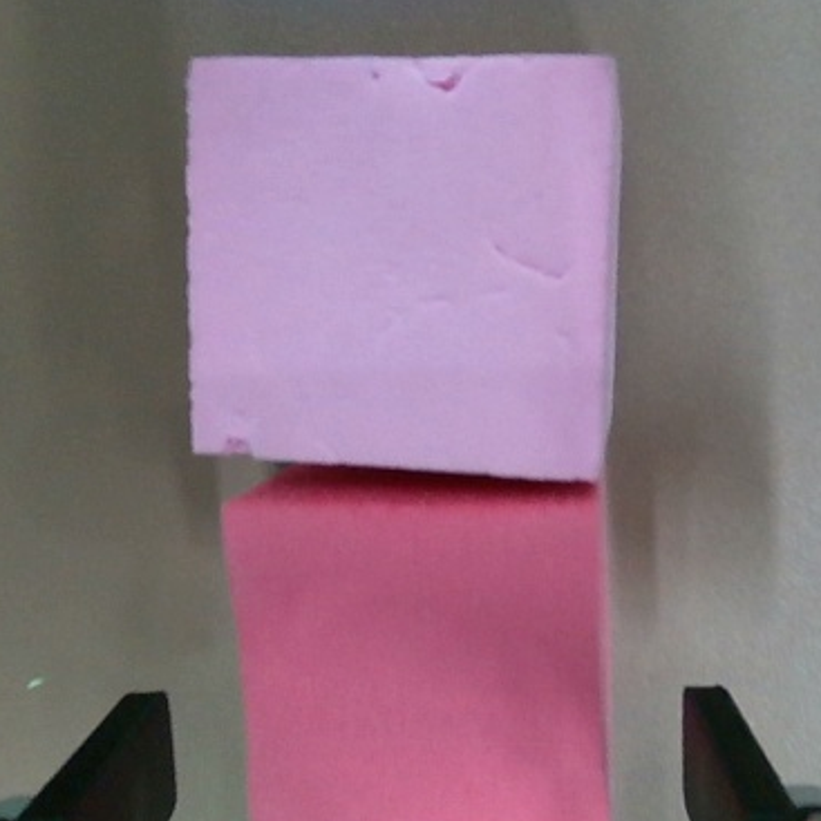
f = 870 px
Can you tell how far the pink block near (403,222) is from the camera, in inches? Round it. 5 inches.
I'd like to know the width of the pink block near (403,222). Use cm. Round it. 6 centimetres.
